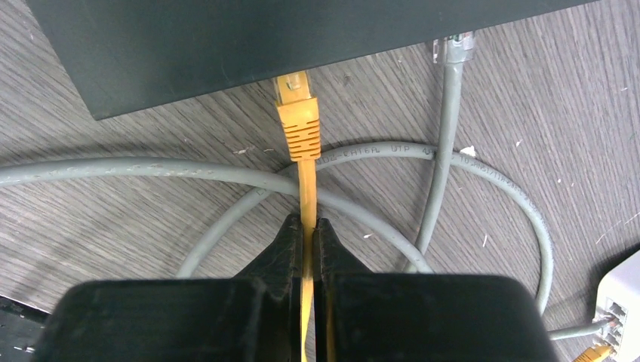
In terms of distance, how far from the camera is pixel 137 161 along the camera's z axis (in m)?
0.119

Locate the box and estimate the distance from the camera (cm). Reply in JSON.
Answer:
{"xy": [226, 45], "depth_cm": 8.9}

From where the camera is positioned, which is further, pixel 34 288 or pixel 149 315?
pixel 34 288

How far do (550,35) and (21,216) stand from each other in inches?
8.62

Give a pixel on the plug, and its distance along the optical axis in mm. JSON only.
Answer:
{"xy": [296, 113], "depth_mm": 102}

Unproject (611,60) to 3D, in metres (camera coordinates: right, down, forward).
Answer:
(0.133, -0.056, 0.146)

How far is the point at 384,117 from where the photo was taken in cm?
13.4

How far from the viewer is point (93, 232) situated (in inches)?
5.13

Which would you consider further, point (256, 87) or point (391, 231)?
point (391, 231)

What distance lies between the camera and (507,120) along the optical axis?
5.88 inches

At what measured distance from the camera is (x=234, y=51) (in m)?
0.090

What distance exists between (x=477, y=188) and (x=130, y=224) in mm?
163

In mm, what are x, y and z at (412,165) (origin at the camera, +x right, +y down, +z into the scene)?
(44, -9, 150)

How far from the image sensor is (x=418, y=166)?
0.496 ft

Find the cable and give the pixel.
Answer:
[306, 181]

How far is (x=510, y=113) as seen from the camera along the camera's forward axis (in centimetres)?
14.8

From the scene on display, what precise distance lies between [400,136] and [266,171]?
5.9 centimetres

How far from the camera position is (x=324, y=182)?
0.144 m

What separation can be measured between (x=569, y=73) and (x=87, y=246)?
0.220 meters

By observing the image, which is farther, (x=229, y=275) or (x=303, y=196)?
(x=229, y=275)
